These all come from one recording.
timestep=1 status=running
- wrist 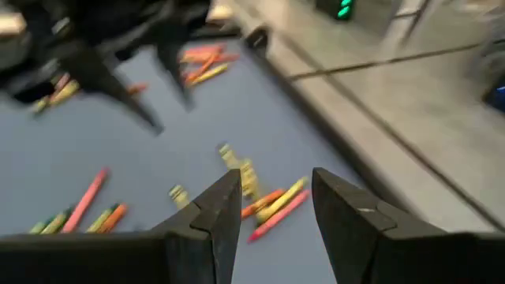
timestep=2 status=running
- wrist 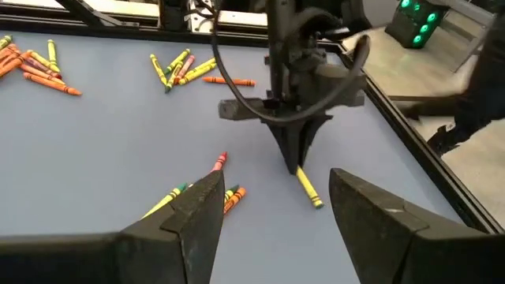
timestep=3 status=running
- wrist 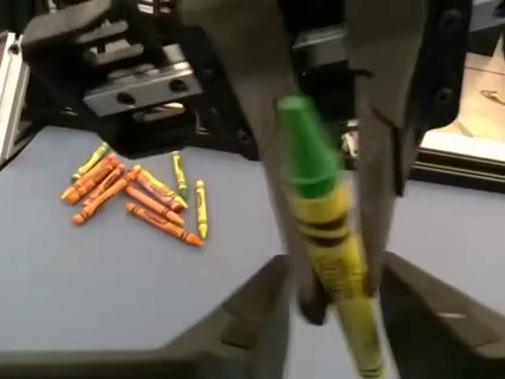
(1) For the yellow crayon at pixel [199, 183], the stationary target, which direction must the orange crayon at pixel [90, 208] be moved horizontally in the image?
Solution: right
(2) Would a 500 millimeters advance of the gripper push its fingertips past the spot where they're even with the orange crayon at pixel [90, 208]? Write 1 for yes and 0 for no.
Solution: 1
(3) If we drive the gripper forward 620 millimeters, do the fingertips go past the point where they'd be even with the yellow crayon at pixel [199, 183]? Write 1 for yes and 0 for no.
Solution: 1
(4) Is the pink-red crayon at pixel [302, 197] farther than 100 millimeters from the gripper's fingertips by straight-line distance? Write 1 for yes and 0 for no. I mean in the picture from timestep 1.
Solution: 1
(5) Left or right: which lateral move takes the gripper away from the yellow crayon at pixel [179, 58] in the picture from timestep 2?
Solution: right
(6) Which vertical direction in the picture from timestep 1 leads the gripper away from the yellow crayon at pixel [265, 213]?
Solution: up
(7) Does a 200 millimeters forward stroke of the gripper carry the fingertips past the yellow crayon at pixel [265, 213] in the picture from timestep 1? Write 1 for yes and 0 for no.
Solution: 1
